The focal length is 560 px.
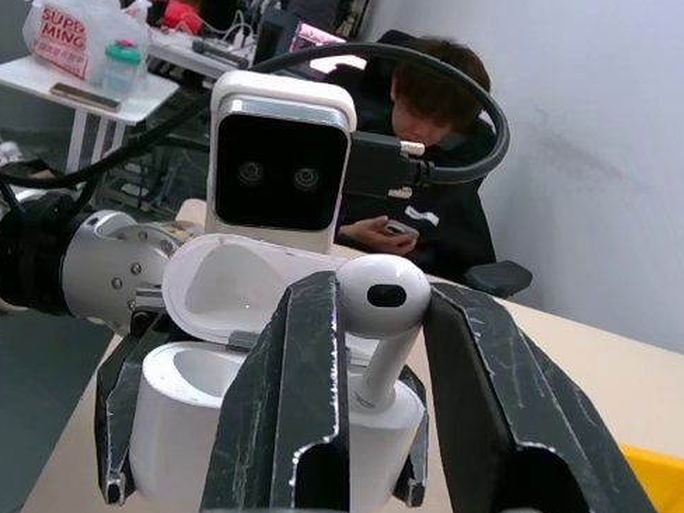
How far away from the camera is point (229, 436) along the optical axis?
0.062m

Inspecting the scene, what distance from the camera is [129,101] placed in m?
1.403

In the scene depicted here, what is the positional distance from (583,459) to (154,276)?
22.4cm

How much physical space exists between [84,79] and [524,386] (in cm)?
149.3

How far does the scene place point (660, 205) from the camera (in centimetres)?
95.8

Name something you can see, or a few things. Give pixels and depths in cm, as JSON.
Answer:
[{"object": "open white case", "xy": [189, 419], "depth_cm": 9.9}]

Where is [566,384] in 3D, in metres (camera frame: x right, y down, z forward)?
(0.027, 0.015, 0.066)

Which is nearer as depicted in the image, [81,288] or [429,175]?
[429,175]

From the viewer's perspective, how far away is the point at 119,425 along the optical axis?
11.2cm

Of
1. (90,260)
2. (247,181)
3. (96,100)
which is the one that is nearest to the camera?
(247,181)

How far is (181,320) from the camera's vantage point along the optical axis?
0.450 ft

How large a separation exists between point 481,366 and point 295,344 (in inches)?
0.93

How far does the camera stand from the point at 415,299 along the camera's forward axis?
0.313 ft

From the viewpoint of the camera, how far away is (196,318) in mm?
139

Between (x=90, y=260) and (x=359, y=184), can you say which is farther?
(x=90, y=260)

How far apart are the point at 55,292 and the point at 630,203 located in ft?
3.380

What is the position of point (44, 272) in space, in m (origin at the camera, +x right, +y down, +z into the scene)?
(-0.144, 0.008, 0.267)

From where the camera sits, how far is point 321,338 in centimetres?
7.3
